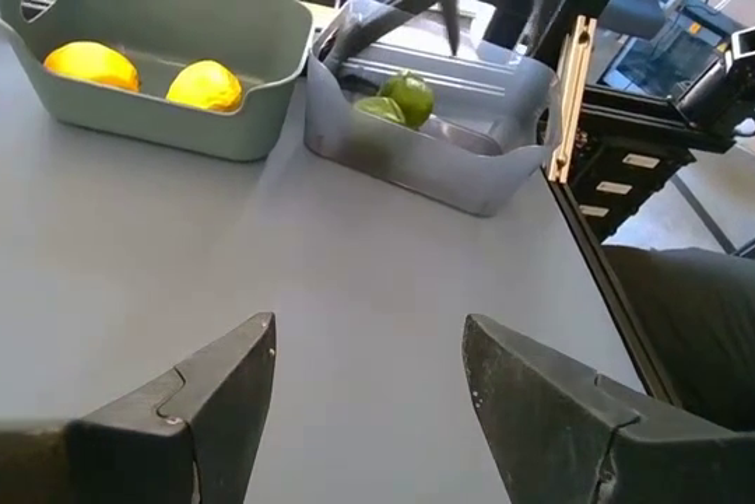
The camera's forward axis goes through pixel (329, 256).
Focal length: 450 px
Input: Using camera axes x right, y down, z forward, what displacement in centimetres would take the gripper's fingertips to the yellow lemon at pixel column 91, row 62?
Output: [-17.9, -15.7, 20.9]
